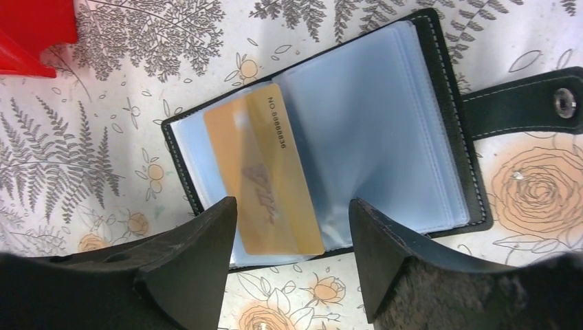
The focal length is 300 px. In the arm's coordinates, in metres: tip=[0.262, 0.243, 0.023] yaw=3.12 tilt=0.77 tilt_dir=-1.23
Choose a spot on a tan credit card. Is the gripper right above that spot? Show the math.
Tan credit card: pixel (265, 172)
Going straight down, the gripper lands at: (292, 204)
Error right in the image: about -0.014 m
Error up in the image: about 0.016 m
Image right, in the arm's axes = (cos(yaw), sin(yaw)) = (cos(3.12), sin(3.12)) = (-1.000, 0.022)
Image up, in the arm's axes = (-sin(yaw), cos(yaw)) = (-0.022, -1.000)
Move = error right * image right + error up * image up = -0.014 * (-1.000, 0.022) + 0.016 * (-0.022, -1.000) = (0.014, -0.016) m
Goal = tip + move = (0.262, 0.243) + (0.014, -0.016) = (0.276, 0.227) m
Distance to move = sqrt(0.014^2 + (-0.016)^2) = 0.021 m
Lined up (within 0.02 m)? 0.021 >= 0.02, so no
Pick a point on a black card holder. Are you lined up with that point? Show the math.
Black card holder: pixel (463, 158)
Going straight down, the gripper lands at: (292, 204)
Error right in the image: about 0.077 m
Error up in the image: about 0.025 m
Image right, in the arm's axes = (cos(yaw), sin(yaw)) = (cos(3.12), sin(3.12)) = (-1.000, 0.022)
Image up, in the arm's axes = (-sin(yaw), cos(yaw)) = (-0.022, -1.000)
Move = error right * image right + error up * image up = 0.077 * (-1.000, 0.022) + 0.025 * (-0.022, -1.000) = (-0.078, -0.023) m
Goal = tip + move = (0.262, 0.243) + (-0.078, -0.023) = (0.184, 0.220) m
Distance to move = sqrt((-0.078)^2 + (-0.023)^2) = 0.081 m
Lined up (within 0.02 m)? 0.081 >= 0.02, so no
